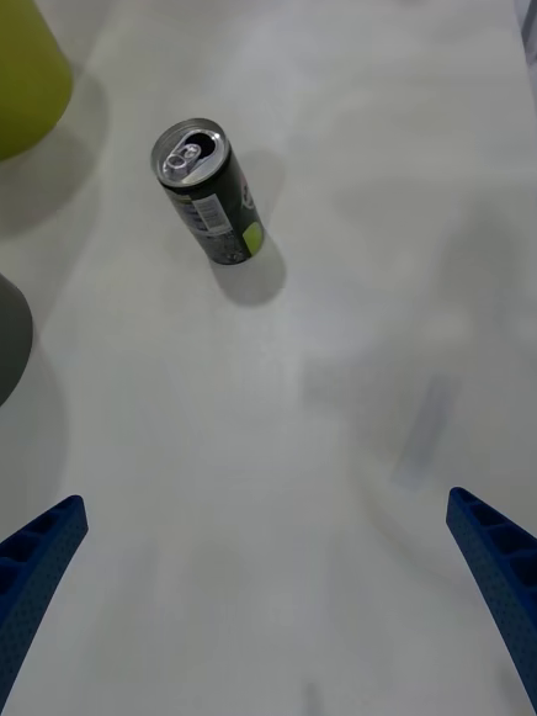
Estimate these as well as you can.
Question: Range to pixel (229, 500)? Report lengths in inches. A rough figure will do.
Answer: about 13 inches

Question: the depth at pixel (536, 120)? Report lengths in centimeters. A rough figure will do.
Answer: about 38 centimeters

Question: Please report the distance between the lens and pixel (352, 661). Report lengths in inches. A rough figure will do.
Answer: about 11 inches

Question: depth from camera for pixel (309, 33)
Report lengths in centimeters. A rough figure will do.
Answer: about 46 centimeters

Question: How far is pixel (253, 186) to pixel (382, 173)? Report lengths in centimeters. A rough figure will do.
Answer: about 11 centimeters

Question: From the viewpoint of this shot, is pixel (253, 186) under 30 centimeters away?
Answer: no

